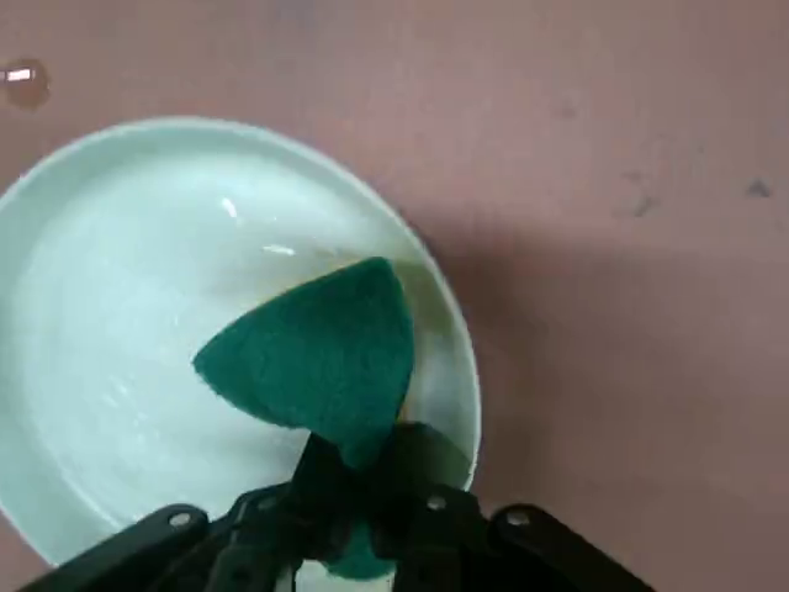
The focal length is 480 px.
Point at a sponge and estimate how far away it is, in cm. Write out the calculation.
Pixel: (323, 352)
Edges: (277, 424), (363, 261)
Size in pixels = √((363 − 277)² + (424 − 261)²) = 184 px
Real size ≈ 5.1 cm
Distance from the camera = focal length × real size / size in pixels = 480 × 5.1 / 184 = 13.3 cm
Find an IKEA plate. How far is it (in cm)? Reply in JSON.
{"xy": [111, 320], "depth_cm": 17.3}
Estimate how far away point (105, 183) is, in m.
0.16
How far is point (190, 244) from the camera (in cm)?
16.4
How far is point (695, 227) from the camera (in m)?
0.14
